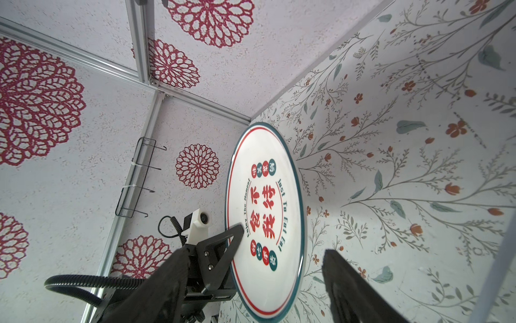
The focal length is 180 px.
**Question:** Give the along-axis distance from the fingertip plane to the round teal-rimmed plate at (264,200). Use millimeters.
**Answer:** It's 111 millimeters.

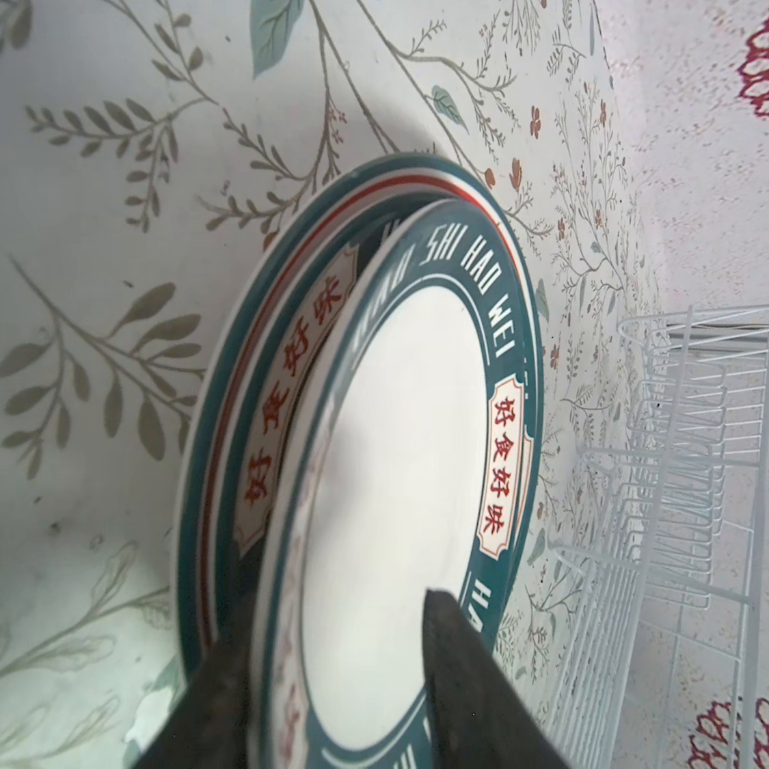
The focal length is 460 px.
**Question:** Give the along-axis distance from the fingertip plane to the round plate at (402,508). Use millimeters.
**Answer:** It's 63 millimeters.

